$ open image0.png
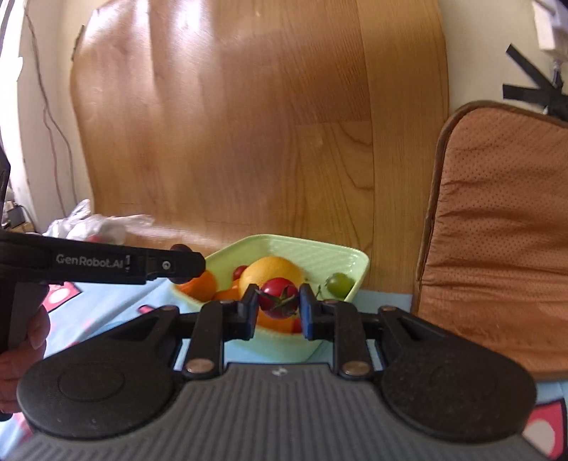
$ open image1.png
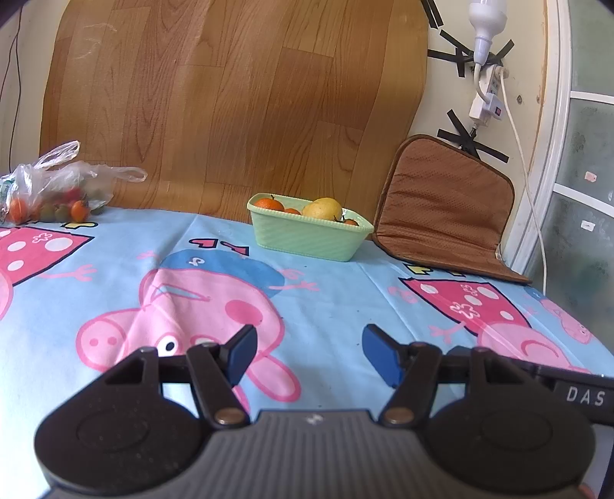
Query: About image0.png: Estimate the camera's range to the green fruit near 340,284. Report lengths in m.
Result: Roughly 0.288 m from the viewpoint.
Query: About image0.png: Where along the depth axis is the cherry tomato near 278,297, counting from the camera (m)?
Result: 0.132 m.
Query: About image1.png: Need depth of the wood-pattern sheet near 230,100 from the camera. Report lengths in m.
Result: Maybe 0.409 m.
